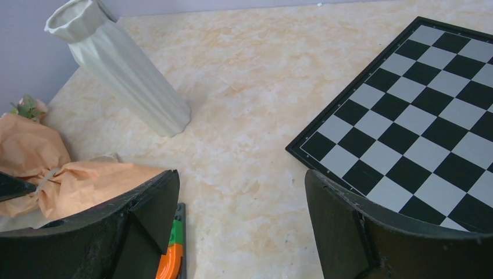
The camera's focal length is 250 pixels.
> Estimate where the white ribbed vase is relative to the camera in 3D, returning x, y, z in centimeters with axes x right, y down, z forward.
(-18.2, -11.4, 32.8)
